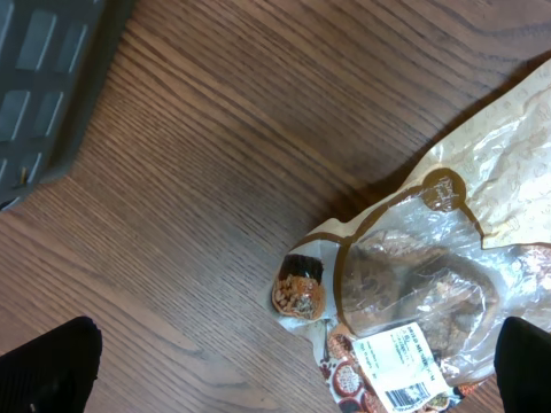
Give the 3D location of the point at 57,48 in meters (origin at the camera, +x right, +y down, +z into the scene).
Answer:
(-0.104, -0.075, 0.182)

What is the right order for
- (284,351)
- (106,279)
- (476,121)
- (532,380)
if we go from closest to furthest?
(532,380), (476,121), (284,351), (106,279)

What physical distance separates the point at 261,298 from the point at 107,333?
129 mm

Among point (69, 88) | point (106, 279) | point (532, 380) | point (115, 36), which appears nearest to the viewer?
point (532, 380)

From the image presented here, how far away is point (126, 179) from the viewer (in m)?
0.256

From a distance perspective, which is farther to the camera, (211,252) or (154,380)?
(154,380)

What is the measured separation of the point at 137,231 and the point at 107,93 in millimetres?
93

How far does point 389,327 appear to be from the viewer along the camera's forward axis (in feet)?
0.669

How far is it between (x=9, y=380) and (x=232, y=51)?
0.198 metres

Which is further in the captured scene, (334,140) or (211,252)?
(211,252)

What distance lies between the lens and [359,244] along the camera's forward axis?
20.1cm

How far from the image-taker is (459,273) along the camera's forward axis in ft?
0.629

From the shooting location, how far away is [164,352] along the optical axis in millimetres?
279

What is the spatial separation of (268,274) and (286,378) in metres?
0.077

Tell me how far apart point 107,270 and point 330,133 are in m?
0.187

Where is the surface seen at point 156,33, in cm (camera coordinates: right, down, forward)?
(-7.2, -10.5, 23.0)

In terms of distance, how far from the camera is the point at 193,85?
23.1 centimetres

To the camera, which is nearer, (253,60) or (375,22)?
(375,22)

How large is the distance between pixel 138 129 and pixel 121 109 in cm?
1.7

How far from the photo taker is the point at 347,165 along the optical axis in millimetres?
219

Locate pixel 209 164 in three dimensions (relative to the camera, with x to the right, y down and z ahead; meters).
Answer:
(-0.042, -0.027, 0.239)

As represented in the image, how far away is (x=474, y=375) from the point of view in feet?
0.667

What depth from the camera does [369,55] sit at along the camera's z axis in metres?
0.203
